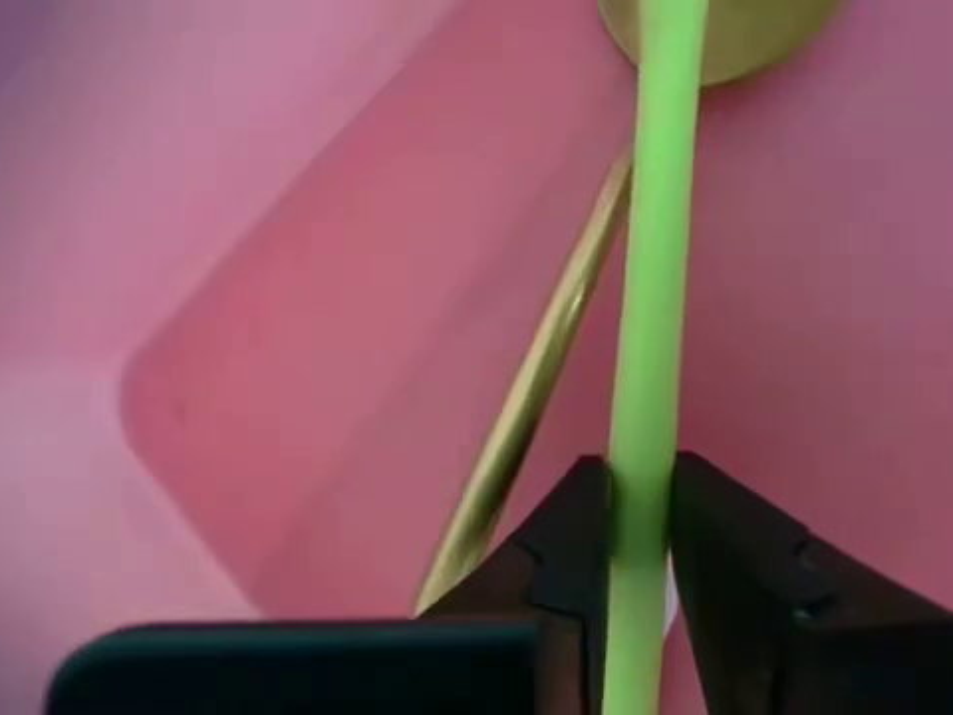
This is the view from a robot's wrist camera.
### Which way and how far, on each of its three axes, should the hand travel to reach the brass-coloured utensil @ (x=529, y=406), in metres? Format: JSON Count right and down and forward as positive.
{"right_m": -0.018, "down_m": -0.006, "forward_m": 0.016}

